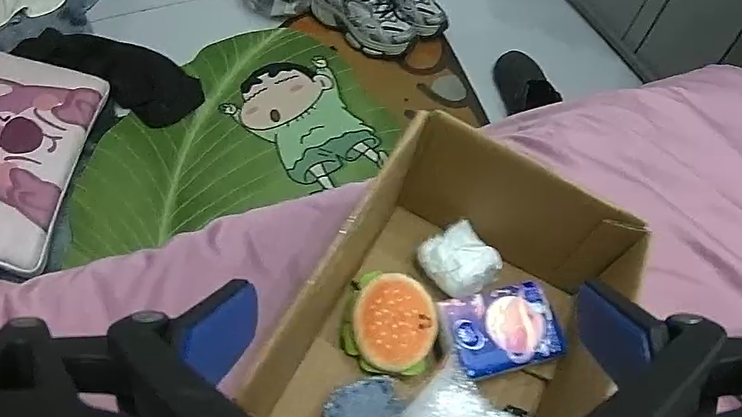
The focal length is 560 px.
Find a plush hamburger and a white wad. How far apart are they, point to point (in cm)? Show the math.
Plush hamburger: at (394, 322), depth ≈ 30.1 cm
White wad: at (458, 258), depth ≈ 33.4 cm
Gap in the image plane ≈ 4.8 cm
Depth gap = 33.4 - 30.1 = 3.3 cm
Total distance = √(gap in the image plane² + depth gap²) = √(4.8² + 3.3²) = 5.8 cm
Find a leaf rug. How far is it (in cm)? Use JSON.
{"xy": [214, 140], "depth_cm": 92.7}
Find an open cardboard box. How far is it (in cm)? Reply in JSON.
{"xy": [524, 198], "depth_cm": 33.4}
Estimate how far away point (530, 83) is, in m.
1.144
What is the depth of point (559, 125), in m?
0.489
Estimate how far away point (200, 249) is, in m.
0.329
